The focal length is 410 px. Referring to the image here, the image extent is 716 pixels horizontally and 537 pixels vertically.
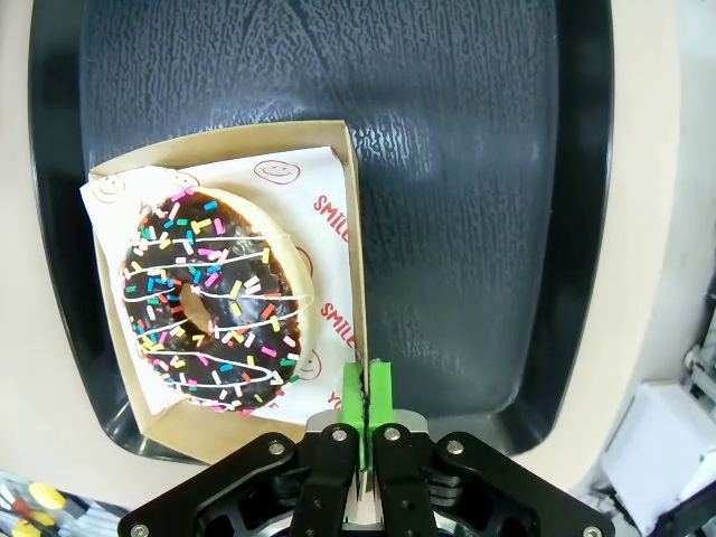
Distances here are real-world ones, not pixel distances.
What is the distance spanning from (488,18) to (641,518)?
1.791 meters

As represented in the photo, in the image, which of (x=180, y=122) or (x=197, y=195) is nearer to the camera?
(x=197, y=195)

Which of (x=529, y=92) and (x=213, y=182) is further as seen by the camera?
(x=529, y=92)

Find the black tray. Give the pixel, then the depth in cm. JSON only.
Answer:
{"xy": [470, 167], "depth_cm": 18.7}

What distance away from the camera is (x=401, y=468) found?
87 mm

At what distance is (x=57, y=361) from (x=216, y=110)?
20.8 cm

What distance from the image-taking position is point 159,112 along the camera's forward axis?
6.67 inches

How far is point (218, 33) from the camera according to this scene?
15.8 centimetres

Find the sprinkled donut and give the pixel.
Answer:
[212, 302]

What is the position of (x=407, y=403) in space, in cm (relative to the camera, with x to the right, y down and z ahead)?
(3.0, 7.5, 23.6)

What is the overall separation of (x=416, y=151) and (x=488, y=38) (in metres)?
0.068

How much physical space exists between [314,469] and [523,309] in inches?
6.59

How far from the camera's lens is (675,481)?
1.017 metres

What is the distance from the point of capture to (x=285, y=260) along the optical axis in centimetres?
13.9

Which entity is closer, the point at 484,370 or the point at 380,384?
the point at 380,384

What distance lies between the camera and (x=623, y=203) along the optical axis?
0.201m

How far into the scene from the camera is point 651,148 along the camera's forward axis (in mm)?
189

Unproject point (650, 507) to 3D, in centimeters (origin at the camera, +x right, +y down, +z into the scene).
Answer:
(113.0, 88.7, 109.5)

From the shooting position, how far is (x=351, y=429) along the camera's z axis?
104 millimetres
